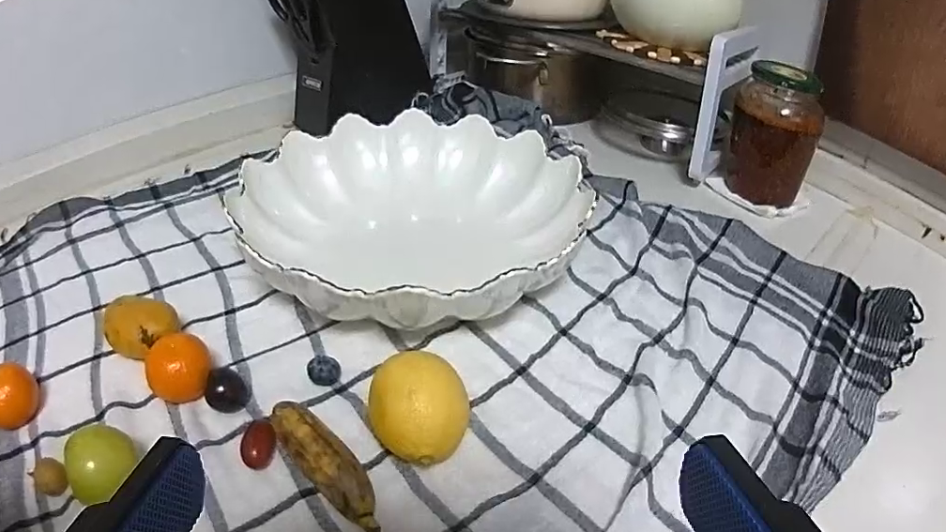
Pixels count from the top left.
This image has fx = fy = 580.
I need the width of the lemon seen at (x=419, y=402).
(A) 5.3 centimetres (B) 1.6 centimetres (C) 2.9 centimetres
A
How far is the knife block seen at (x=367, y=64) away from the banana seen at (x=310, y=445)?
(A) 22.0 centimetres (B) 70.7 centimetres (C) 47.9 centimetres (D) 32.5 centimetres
C
